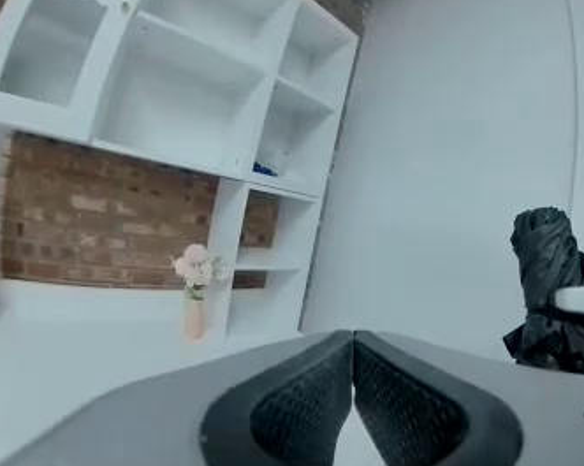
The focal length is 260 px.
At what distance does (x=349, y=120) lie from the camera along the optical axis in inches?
50.85

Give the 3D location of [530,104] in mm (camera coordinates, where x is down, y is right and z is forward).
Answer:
(-424, 786, 603)

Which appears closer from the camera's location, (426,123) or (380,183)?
(426,123)

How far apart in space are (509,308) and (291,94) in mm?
1007

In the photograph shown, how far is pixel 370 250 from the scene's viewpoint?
3.706 ft

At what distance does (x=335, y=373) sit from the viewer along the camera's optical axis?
0.297ft

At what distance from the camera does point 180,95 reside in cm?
79.5

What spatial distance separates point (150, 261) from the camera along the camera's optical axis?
0.946m

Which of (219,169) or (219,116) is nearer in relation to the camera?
(219,169)

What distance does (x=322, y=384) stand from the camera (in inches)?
3.27

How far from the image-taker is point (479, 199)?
0.761 meters

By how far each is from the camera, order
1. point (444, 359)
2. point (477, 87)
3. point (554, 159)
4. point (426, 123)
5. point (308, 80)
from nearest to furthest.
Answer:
point (444, 359) < point (554, 159) < point (477, 87) < point (426, 123) < point (308, 80)

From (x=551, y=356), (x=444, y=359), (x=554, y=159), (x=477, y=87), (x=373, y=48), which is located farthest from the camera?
(x=373, y=48)

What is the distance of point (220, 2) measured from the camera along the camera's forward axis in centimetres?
75.4

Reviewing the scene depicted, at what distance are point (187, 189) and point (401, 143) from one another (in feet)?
2.895

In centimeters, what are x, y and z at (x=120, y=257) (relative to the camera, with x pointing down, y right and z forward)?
(9.4, -59.4, 88.3)

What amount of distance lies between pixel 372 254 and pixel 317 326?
0.512m

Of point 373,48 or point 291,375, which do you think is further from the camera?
point 373,48

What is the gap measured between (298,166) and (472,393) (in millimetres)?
999

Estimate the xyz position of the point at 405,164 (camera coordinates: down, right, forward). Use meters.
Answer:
(-0.284, 0.467, 1.011)

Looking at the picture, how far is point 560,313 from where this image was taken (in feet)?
0.570

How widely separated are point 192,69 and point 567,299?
3.368ft

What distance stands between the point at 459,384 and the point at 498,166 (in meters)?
0.953
